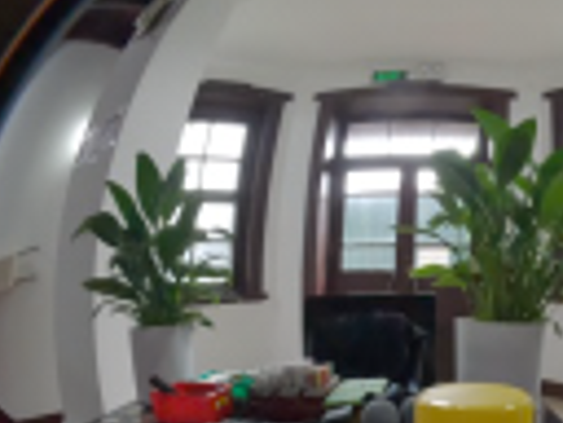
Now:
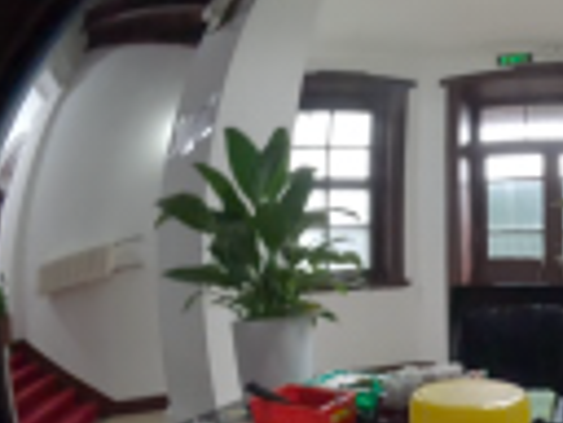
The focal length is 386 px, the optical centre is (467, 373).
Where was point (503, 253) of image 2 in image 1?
[357, 266]
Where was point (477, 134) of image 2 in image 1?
[341, 149]
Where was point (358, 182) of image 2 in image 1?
[226, 195]
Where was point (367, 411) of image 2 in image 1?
[242, 398]
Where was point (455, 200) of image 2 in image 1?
[314, 214]
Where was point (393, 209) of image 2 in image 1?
[256, 222]
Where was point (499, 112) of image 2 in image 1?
[365, 128]
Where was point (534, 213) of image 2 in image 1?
[388, 227]
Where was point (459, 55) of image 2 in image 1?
[338, 70]
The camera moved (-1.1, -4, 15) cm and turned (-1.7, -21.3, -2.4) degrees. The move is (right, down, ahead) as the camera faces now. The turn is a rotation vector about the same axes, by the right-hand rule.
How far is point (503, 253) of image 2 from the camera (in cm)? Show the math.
In image 1: (357, 266)
Lens distortion: too large to triangulate
Depth ≈ 343.2 cm
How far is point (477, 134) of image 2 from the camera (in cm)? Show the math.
In image 1: (341, 149)
Lens distortion: too large to triangulate
Depth ≈ 316.8 cm
